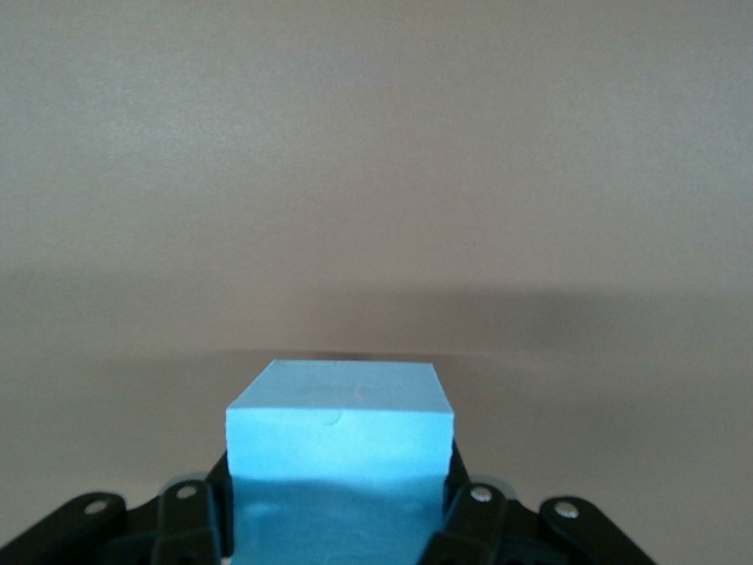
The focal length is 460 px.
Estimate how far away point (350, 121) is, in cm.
20.1
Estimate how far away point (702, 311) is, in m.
0.218
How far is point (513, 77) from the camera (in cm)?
20.0
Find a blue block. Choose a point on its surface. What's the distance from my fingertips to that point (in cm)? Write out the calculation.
Where the fingertips would meet: pixel (349, 450), depth ≈ 16.4 cm
Blue block: pixel (341, 444), depth ≈ 12.2 cm
Ahead = object depth - fingertip depth = 12.2 - 16.4 = -4.2 cm
Right of the fingertips ≈ 0.1 cm
Down from the fingertips ≈ -1.7 cm
Straight-line distance = √(ahead² + right² + down²) = √((-4.2)² + 0.1² + (-1.7)²) = 4.5 cm
